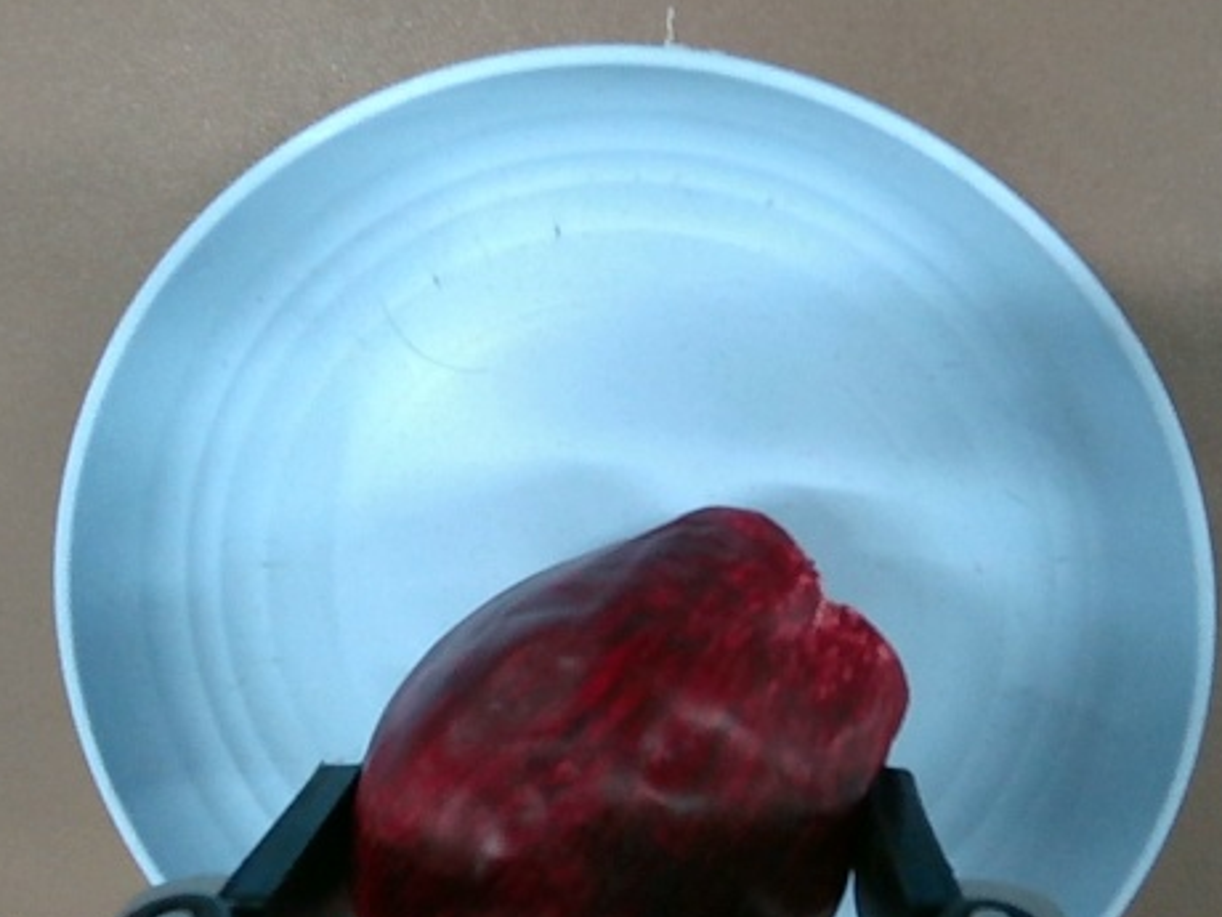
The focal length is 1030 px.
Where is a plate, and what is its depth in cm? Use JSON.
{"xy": [551, 299], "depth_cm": 18.2}
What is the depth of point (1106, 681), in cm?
18.4
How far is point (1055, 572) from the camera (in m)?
0.185
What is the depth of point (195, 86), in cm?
18.6
